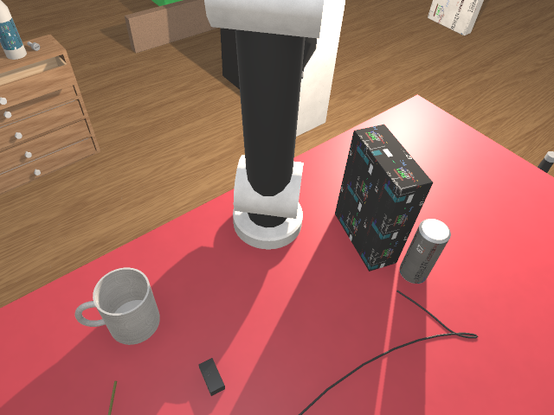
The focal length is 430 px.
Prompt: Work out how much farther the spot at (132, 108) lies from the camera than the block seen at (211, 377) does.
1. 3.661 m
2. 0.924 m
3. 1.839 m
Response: 3. 1.839 m

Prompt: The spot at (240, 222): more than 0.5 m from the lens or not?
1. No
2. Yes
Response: 2. Yes

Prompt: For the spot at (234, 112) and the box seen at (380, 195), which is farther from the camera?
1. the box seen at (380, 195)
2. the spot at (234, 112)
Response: 2. the spot at (234, 112)

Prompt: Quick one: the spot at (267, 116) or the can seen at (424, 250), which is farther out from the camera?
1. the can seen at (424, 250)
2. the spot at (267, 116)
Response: 1. the can seen at (424, 250)

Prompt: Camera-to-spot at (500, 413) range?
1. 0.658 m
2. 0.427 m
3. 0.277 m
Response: 1. 0.658 m

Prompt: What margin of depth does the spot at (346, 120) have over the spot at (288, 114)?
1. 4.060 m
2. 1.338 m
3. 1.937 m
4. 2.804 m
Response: 3. 1.937 m

